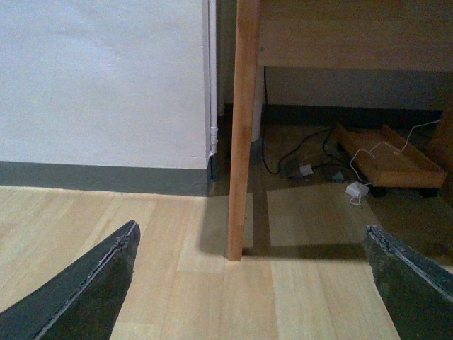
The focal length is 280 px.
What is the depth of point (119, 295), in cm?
8.7
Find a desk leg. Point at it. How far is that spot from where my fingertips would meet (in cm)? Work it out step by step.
Where the fingertips would meet: at (251, 233), depth ≈ 10.2 cm
Desk leg: at (248, 26), depth ≈ 48.1 cm
Ahead = object depth − fingertip depth = 48.1 − 10.2 = 37.9 cm
Right of the fingertips ≈ 2.9 cm
Down from the fingertips ≈ -27.4 cm
Total distance = √(ahead² + right² + down²) = √(37.9² + 2.9² + (-27.4)²) = 46.9 cm
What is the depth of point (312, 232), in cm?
85.2
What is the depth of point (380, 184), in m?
1.039
